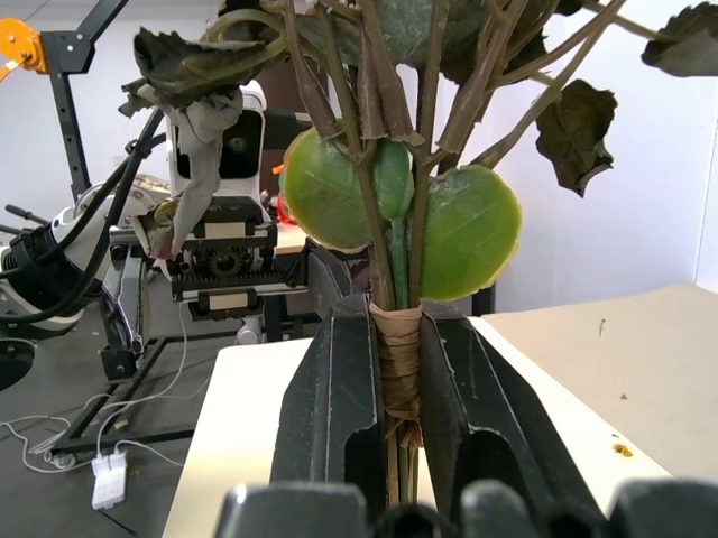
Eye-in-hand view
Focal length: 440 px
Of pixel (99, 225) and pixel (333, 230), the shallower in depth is pixel (333, 230).
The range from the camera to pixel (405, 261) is 3.4 inches.
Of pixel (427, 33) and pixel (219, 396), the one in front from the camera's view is pixel (427, 33).
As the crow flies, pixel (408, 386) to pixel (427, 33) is 2.6 inches.
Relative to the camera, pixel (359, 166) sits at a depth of 3.3 inches.
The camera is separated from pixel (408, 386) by 3.4 inches.
